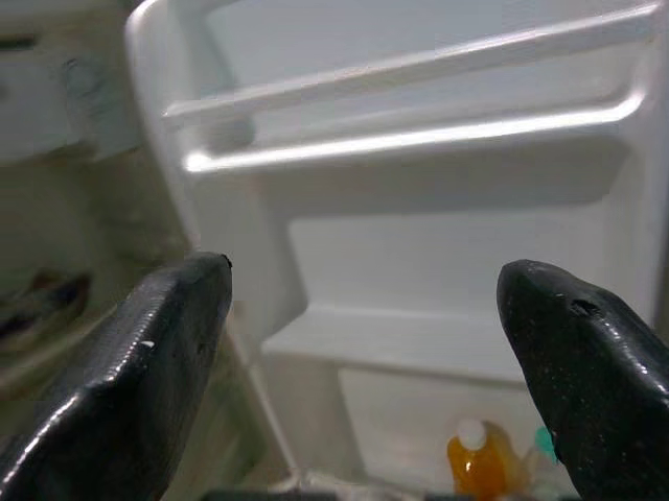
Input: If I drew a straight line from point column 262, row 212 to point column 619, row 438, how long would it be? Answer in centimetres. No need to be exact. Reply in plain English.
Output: Going straight from point column 262, row 212 to point column 619, row 438 covers 37 centimetres.
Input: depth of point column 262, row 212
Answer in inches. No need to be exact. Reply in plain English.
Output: The camera is separated from point column 262, row 212 by 16 inches.
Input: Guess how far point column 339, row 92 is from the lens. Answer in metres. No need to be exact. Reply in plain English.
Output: Along the camera's viewing axis, point column 339, row 92 is 0.27 metres out.
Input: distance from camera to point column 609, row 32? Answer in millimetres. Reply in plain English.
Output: The camera is separated from point column 609, row 32 by 197 millimetres.
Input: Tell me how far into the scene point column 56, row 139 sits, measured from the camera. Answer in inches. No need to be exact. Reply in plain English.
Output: Point column 56, row 139 is at a depth of 17 inches.
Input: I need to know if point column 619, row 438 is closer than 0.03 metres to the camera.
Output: nope
